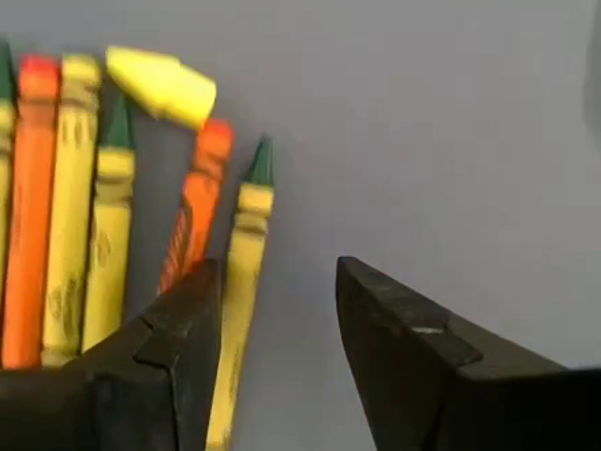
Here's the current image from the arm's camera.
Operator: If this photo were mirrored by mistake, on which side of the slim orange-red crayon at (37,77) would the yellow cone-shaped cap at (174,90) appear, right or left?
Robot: Left.
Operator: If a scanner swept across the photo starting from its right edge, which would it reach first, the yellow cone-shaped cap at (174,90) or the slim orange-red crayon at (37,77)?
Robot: The yellow cone-shaped cap.
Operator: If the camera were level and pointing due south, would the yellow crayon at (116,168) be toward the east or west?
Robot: East.
